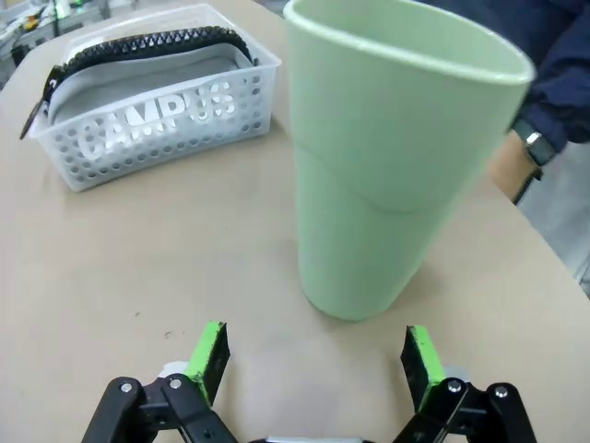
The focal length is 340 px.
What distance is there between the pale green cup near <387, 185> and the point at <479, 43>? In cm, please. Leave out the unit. 7.1
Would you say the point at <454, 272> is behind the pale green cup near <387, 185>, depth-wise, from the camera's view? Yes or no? Yes.
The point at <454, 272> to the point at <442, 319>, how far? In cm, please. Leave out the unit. 3.2
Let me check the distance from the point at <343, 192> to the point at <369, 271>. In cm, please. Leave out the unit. 4.3
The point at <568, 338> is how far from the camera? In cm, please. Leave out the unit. 14.2
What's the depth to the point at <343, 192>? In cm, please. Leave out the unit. 10.9
